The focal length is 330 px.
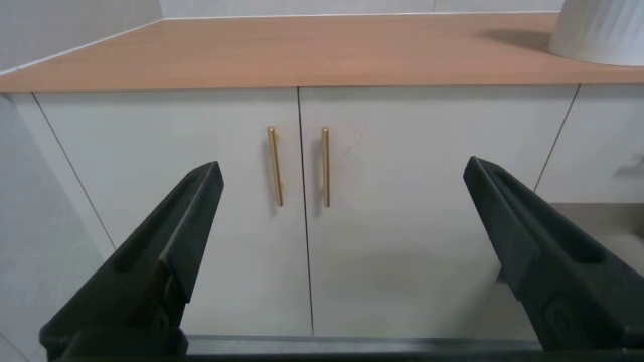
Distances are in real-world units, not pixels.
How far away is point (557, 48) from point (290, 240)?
55.7cm

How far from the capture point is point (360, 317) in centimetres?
78.7

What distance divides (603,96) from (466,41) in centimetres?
24.0

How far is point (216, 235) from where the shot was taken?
24.83 inches

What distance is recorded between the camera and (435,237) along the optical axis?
63.1 cm

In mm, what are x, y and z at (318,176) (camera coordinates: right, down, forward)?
(-3, -19, 554)

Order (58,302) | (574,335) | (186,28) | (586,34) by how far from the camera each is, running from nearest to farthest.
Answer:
(574,335)
(586,34)
(58,302)
(186,28)

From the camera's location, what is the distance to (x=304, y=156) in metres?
0.53

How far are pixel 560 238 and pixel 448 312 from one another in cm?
77.9

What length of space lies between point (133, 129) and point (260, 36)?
13.31 inches

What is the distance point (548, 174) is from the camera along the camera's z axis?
0.54 meters

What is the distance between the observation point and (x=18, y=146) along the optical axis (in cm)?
49.7

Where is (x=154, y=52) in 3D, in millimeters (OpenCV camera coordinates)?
(-298, -244, 576)

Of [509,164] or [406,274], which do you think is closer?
[509,164]

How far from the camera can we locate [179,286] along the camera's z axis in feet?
0.29

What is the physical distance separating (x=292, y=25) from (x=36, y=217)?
25.50 inches

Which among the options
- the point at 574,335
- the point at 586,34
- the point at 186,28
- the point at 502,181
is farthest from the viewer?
the point at 186,28

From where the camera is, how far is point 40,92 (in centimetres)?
47.6

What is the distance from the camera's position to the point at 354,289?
726mm

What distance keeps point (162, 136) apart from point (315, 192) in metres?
0.27

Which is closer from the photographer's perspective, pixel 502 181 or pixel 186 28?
pixel 502 181

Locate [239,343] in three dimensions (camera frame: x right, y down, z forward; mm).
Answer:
(-224, 436, 906)
